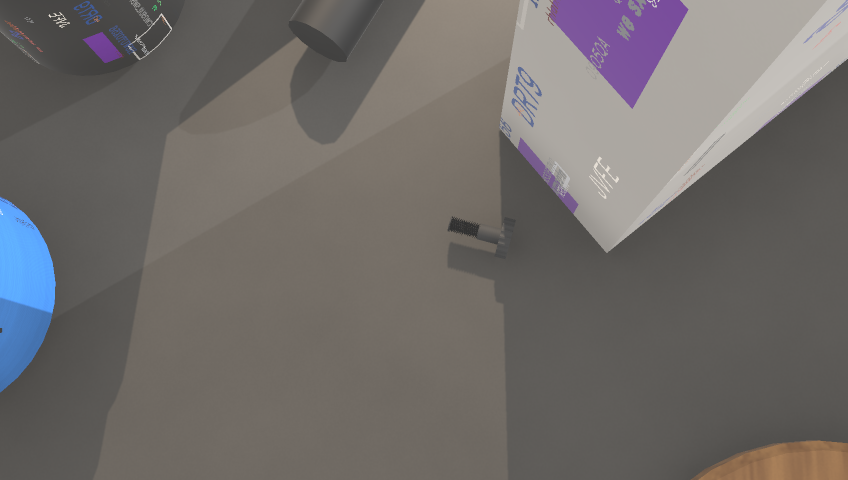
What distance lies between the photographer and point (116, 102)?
0.348 m

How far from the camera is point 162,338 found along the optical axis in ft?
1.081

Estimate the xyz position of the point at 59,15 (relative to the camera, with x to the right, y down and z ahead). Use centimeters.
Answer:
(-11.7, -7.2, 29.8)

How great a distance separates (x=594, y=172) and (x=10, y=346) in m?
0.197

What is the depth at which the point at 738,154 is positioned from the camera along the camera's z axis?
338 millimetres

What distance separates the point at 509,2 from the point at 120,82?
150 millimetres

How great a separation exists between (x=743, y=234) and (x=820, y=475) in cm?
8.5

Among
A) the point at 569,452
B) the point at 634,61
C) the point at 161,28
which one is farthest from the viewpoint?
the point at 161,28

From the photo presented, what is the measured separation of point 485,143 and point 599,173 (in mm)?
71

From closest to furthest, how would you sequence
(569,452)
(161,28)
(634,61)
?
(634,61), (569,452), (161,28)

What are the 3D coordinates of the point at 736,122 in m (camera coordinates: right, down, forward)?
(0.076, -0.028, 0.224)

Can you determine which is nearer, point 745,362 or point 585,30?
point 585,30

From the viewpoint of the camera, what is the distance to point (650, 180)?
24.7 cm

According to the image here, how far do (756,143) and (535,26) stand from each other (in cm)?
13.3

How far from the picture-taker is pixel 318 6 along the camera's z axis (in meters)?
0.326

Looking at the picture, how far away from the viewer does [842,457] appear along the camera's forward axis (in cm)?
30.1

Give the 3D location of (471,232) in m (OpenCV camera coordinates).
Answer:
(0.017, -0.003, 0.326)

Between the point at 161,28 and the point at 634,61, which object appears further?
the point at 161,28

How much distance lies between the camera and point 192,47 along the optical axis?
13.85 inches

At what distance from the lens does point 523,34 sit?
255 mm

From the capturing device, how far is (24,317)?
1.004 feet

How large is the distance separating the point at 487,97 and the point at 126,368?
0.535ft
